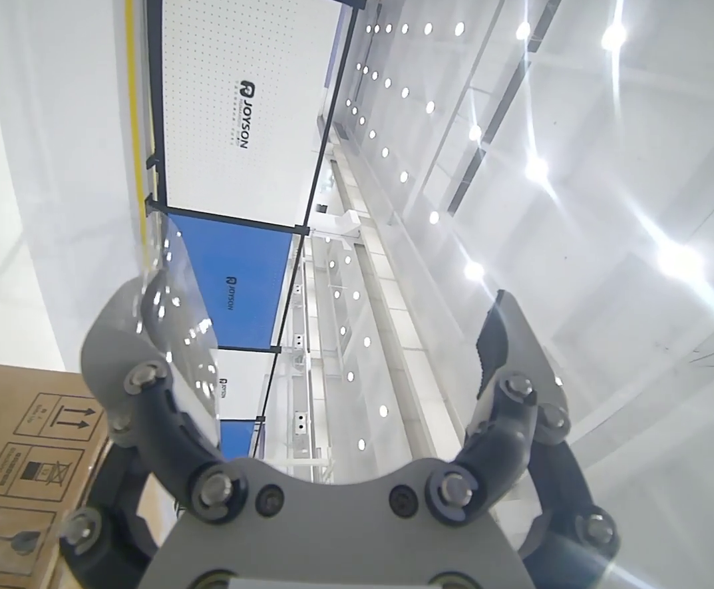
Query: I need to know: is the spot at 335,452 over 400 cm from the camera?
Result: yep
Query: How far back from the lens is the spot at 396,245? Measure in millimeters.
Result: It's 10992 mm away.
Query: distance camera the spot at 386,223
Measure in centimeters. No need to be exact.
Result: 1156 cm from the camera.
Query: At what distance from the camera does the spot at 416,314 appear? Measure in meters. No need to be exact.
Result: Somewhere near 10.03 m.
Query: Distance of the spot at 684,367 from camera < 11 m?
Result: yep
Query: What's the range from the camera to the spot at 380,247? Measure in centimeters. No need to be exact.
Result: About 1155 cm.
